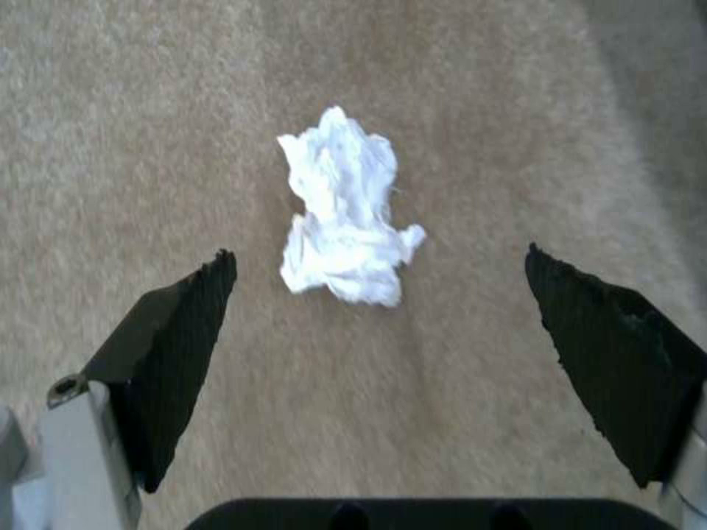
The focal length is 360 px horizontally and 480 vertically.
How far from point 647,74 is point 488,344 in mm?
267

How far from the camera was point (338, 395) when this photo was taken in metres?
0.247

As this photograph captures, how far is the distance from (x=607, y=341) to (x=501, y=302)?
19.5 cm

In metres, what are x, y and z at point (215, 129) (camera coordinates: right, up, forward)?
(-0.107, 0.079, 0.275)

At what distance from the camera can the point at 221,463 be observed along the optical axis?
22.9 cm

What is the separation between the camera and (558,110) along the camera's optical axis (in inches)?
12.60

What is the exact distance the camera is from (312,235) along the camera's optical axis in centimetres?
24.7

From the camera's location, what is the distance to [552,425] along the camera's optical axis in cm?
26.3

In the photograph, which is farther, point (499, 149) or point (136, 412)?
point (499, 149)

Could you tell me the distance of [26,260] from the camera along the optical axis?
237mm

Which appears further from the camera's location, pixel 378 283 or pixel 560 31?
pixel 560 31

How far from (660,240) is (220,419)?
0.371 m

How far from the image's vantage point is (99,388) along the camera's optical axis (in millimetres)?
70

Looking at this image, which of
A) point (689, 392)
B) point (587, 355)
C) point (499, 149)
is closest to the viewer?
point (689, 392)

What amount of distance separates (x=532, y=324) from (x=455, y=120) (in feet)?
0.460

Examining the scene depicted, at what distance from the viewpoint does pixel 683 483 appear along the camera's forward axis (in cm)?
7.2

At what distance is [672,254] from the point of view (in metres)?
0.304

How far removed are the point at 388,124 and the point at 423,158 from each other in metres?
0.036

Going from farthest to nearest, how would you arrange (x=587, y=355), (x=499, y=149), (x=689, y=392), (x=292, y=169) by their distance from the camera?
(x=499, y=149)
(x=292, y=169)
(x=587, y=355)
(x=689, y=392)

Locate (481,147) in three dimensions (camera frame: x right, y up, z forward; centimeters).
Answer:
(10.8, 7.5, 30.2)

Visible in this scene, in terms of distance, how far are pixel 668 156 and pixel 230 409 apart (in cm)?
40.7

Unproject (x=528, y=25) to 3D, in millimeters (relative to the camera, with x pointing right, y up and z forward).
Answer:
(165, 171, 336)
